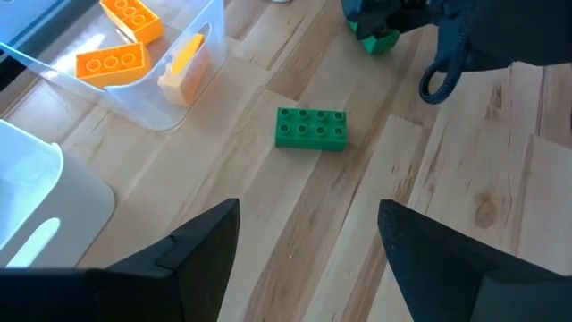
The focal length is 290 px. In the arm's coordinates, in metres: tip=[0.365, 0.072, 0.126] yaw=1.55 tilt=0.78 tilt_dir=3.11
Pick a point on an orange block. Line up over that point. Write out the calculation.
Orange block: at (130, 14)
Spot straight below the gripper: (299, 258)
Offset right in the image: about -0.178 m
Offset up in the image: about 0.242 m
Image right, in the arm's axes = (cos(yaw), sin(yaw)) = (cos(1.55), sin(1.55)) = (0.021, 1.000)
Image up, in the arm's axes = (-sin(yaw), cos(yaw)) = (-1.000, 0.021)
Move = offset right * image right + offset up * image up = -0.178 * (0.021, 1.000) + 0.242 * (-1.000, 0.021) = (-0.246, -0.173) m
Goal = tip + move = (0.365, 0.072) + (-0.246, -0.173) = (0.119, -0.101) m
Distance to move = sqrt((-0.246)^2 + (-0.173)^2) = 0.301 m
Lined up already (within 0.02 m)? 0.301 >= 0.02, so no
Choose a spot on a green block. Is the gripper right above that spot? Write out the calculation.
Green block: at (310, 129)
Spot straight below the gripper: (299, 258)
Offset right in the image: about 0.011 m
Offset up in the image: about 0.108 m
Image right, in the arm's axes = (cos(yaw), sin(yaw)) = (cos(1.55), sin(1.55)) = (0.021, 1.000)
Image up, in the arm's axes = (-sin(yaw), cos(yaw)) = (-1.000, 0.021)
Move = offset right * image right + offset up * image up = 0.011 * (0.021, 1.000) + 0.108 * (-1.000, 0.021) = (-0.108, 0.013) m
Goal = tip + move = (0.365, 0.072) + (-0.108, 0.013) = (0.257, 0.085) m
Distance to move = sqrt((-0.108)^2 + 0.013^2) = 0.109 m
Lined up (within 0.02 m)? 0.109 >= 0.02, so no
